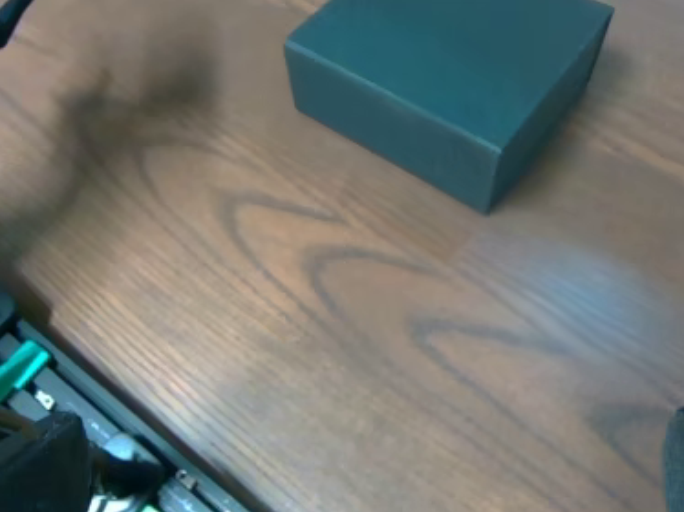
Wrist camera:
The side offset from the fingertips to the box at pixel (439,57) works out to 5 cm right.
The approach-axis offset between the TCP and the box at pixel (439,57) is 40 cm.
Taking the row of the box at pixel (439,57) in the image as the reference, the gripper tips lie below it.
